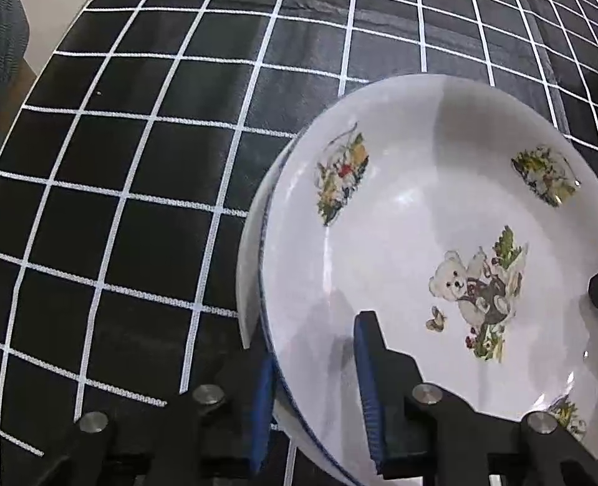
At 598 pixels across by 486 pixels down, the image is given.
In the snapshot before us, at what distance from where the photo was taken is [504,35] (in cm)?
23.3

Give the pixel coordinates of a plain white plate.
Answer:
(250, 252)

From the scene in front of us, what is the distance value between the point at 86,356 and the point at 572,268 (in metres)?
0.230

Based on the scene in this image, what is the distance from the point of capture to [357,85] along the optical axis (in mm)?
204

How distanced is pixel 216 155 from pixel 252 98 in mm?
40

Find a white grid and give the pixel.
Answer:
(246, 51)

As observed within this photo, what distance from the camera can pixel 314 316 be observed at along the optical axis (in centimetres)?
11.5

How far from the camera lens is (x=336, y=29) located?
217mm

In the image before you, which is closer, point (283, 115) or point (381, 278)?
point (381, 278)

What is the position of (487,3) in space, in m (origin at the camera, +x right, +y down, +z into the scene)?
(0.157, -0.199, 0.244)

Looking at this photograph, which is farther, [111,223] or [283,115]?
[283,115]

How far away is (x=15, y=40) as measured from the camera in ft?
1.159

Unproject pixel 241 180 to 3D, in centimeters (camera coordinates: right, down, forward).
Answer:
(-2.8, -3.0, 18.2)

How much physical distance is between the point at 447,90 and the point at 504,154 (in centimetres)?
4.1

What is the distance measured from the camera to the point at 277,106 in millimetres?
196

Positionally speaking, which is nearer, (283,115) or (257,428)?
(257,428)

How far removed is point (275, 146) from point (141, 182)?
0.070 m

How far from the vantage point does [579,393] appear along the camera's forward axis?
0.405 feet

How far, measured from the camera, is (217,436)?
0.071 metres

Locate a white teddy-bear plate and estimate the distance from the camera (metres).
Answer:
[441,252], 0.144 metres
